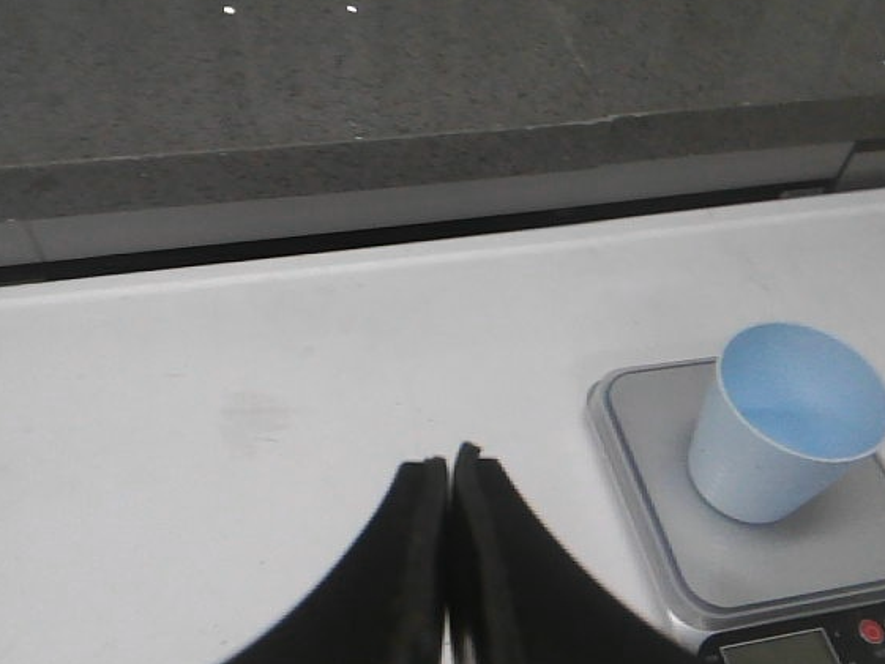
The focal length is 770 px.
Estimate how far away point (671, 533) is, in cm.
38.5
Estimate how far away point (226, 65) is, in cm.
50.7
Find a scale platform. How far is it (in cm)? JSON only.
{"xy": [854, 548], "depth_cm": 38.7}
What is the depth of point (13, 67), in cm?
49.1
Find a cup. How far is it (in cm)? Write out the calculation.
Pixel: (795, 406)
Endpoints: (692, 480), (856, 353)
Size in pixels = sqrt((856 - 692)**2 + (480 - 353)**2) = 207 px
True size ~ 9.7 cm
Depth = focal length * true size / size in pixels = 770 * 9.7 / 207 = 36.1 cm
